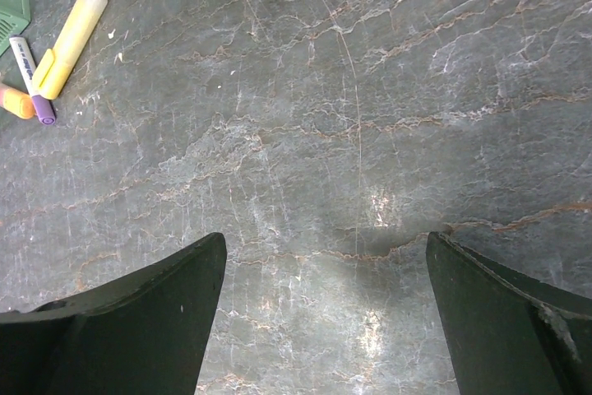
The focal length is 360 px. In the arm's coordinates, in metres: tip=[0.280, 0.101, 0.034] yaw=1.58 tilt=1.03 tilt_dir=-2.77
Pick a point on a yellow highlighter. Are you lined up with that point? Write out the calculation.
Yellow highlighter: at (58, 61)
Going straight down, the gripper lands at: (355, 235)
Offset right in the picture ≈ -0.284 m
Offset up in the picture ≈ 0.144 m
Picture right, in the arm's axes = (cos(yaw), sin(yaw)) = (cos(1.58), sin(1.58)) = (-0.009, 1.000)
Picture up, in the arm's axes = (-sin(yaw), cos(yaw)) = (-1.000, -0.009)
Move = offset right * picture right + offset up * picture up = -0.284 * (-0.009, 1.000) + 0.144 * (-1.000, -0.009) = (-0.141, -0.285) m
Target = tip + move = (0.280, 0.101) + (-0.141, -0.285) = (0.139, -0.184) m
Distance to move = sqrt((-0.141)^2 + (-0.285)^2) = 0.318 m
Lined up (within 0.02 m)? 0.318 >= 0.02, so no
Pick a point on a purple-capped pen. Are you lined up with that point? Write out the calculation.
Purple-capped pen: at (17, 41)
Going straight down, the gripper lands at: (355, 235)
Offset right in the picture ≈ -0.380 m
Offset up in the picture ≈ 0.187 m
Picture right, in the arm's axes = (cos(yaw), sin(yaw)) = (cos(1.58), sin(1.58)) = (-0.009, 1.000)
Picture up, in the arm's axes = (-sin(yaw), cos(yaw)) = (-1.000, -0.009)
Move = offset right * picture right + offset up * picture up = -0.380 * (-0.009, 1.000) + 0.187 * (-1.000, -0.009) = (-0.184, -0.382) m
Target = tip + move = (0.280, 0.101) + (-0.184, -0.382) = (0.096, -0.281) m
Distance to move = sqrt((-0.184)^2 + (-0.382)^2) = 0.424 m
Lined up (within 0.02 m)? 0.424 >= 0.02, so no
